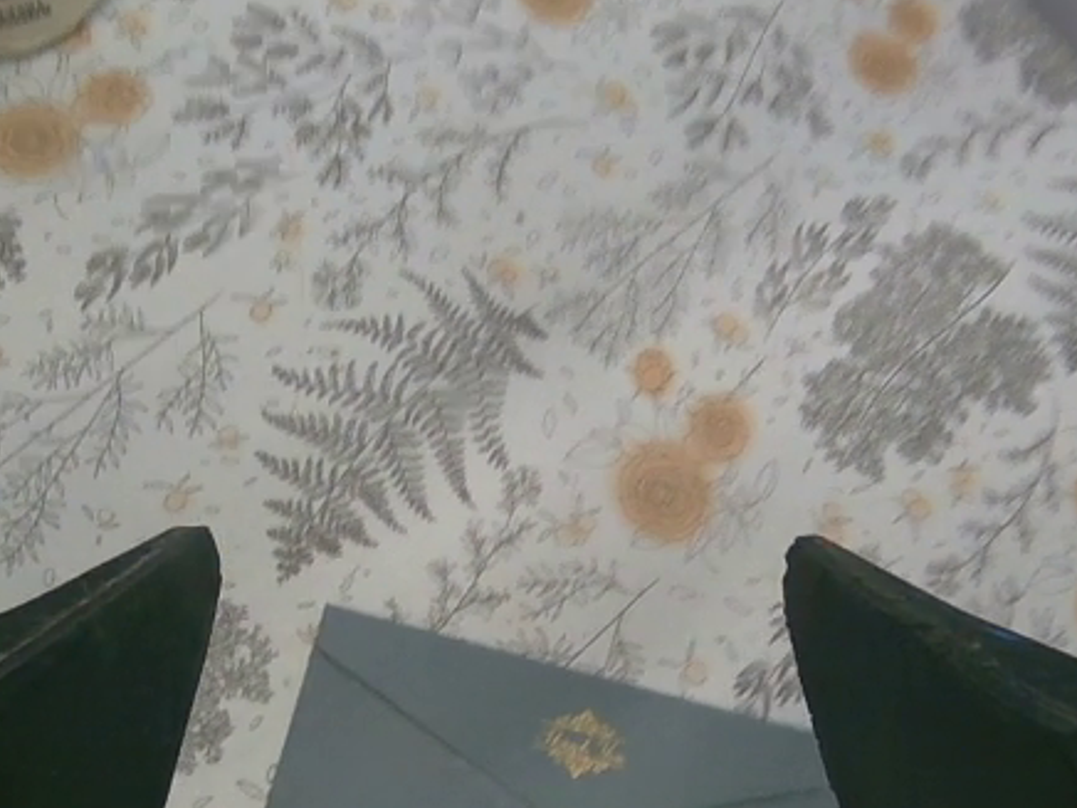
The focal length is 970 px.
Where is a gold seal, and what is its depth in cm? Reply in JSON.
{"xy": [581, 744], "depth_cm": 37.8}
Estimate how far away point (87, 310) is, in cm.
39.9
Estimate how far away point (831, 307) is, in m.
0.464
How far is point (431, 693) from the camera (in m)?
0.373
